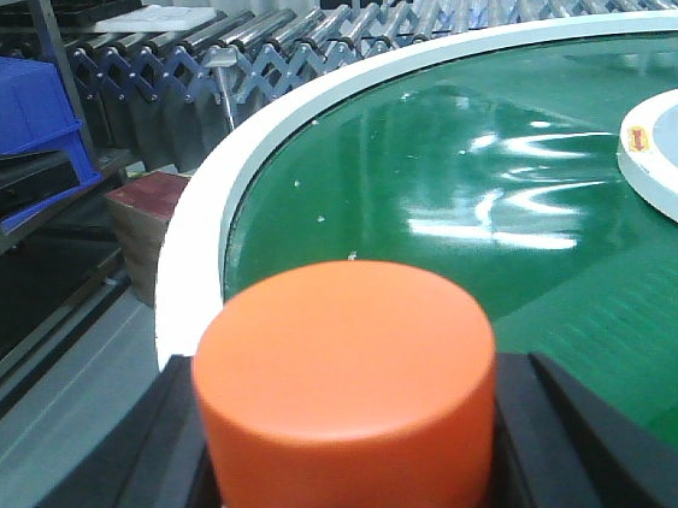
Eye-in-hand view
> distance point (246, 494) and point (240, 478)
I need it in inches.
0.1
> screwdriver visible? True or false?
false
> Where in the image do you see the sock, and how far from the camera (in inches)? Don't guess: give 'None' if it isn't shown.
None
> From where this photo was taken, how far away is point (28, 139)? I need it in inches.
58.1
